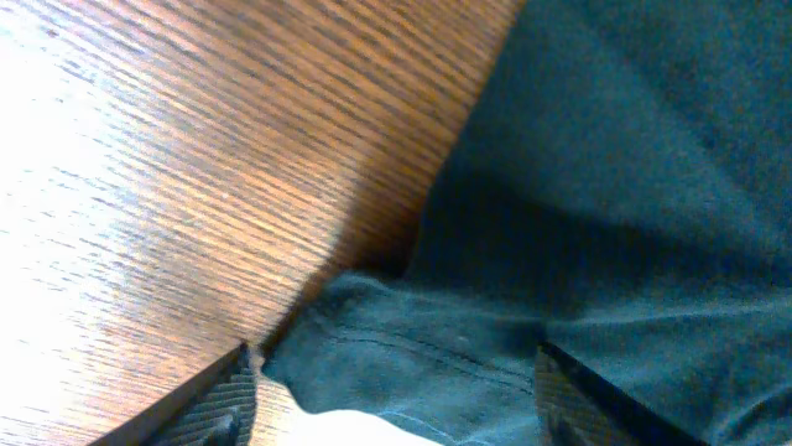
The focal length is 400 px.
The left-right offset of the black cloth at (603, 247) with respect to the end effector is 0.045 metres right.
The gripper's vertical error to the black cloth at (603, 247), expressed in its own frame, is 0.030 metres up.
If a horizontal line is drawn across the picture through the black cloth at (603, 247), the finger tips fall below it.
